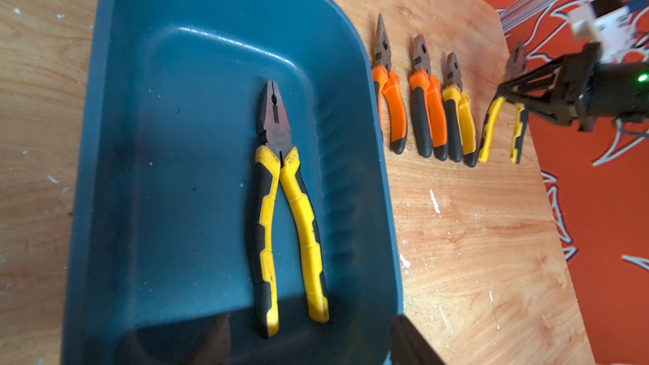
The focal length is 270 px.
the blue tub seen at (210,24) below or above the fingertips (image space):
above
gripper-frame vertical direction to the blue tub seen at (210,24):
up
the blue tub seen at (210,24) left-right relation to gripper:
left
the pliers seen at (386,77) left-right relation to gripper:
right
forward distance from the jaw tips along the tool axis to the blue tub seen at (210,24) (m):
0.163
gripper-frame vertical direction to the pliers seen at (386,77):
up
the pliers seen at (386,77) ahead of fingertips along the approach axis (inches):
9.7
